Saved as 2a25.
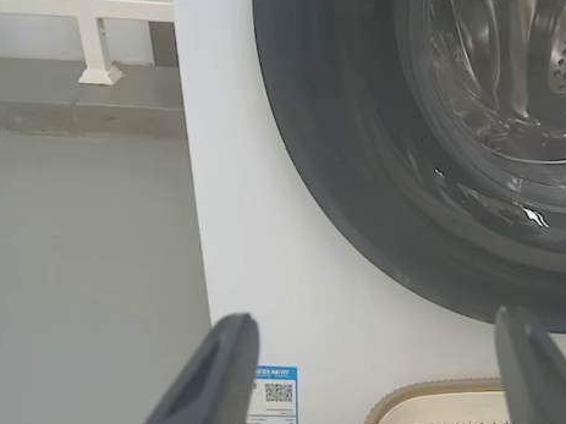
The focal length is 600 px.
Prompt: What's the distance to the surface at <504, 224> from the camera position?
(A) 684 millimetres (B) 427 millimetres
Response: B

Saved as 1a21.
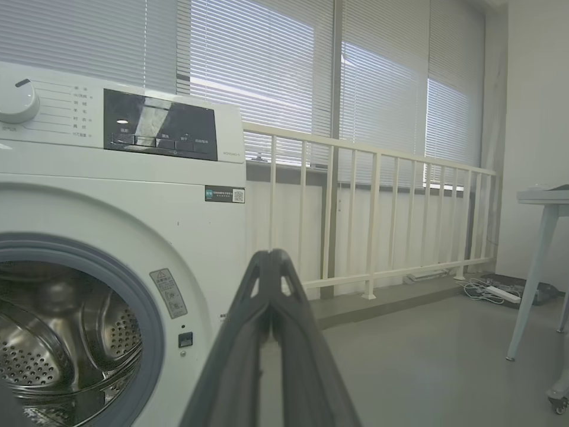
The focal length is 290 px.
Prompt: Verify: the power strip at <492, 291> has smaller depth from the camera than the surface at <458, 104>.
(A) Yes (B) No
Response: A

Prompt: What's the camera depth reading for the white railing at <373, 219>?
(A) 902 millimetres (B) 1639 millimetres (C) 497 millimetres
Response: B

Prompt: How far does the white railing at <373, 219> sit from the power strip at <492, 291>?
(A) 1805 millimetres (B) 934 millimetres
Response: B

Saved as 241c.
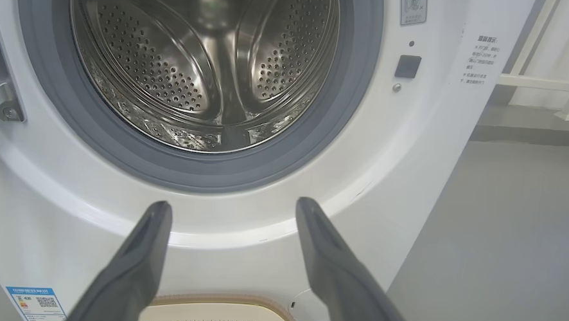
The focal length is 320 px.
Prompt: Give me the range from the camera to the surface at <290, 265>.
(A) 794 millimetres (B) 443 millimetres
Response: B

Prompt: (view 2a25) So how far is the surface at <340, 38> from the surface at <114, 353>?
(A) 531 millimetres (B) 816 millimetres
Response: A

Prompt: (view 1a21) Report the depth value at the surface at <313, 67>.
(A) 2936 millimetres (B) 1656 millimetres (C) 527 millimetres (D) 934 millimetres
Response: B

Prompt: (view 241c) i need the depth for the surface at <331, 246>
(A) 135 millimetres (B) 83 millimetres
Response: B

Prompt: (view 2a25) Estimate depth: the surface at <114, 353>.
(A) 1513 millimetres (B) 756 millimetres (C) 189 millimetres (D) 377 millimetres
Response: B

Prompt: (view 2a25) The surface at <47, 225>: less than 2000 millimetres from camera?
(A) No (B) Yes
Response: B

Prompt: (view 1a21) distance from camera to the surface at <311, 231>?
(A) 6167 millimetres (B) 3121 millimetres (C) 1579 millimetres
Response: C

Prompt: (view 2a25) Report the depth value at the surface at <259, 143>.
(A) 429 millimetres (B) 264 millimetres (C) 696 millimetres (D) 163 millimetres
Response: A

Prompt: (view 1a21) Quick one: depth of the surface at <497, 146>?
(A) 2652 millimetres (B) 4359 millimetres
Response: A

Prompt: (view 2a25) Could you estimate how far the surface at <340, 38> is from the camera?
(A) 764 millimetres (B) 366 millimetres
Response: B

